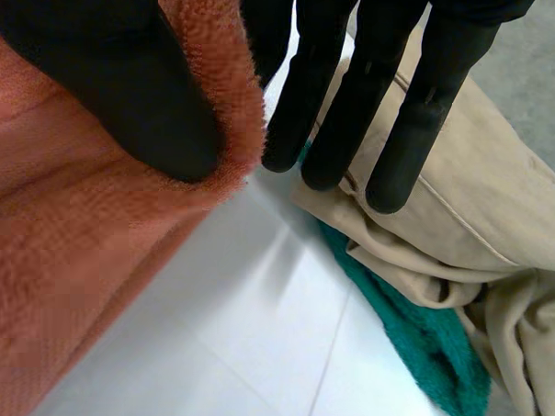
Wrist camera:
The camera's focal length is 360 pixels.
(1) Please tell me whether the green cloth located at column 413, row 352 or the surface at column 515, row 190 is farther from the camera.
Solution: green cloth located at column 413, row 352
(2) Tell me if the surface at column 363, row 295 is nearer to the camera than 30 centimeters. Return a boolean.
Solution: True
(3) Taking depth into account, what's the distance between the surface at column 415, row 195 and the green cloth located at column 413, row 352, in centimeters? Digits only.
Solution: 11.3
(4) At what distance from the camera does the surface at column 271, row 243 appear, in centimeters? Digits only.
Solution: 19.4
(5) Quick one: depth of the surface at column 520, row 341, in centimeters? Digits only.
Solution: 18.5
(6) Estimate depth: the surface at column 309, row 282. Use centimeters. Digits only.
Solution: 20.0
